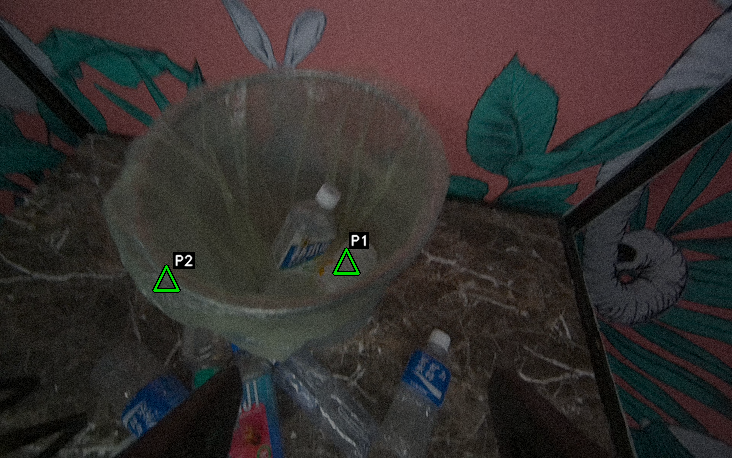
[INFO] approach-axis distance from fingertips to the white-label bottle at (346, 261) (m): 0.250
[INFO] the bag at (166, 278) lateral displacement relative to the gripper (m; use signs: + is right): -0.125
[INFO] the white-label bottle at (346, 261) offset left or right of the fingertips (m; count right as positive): -0.020
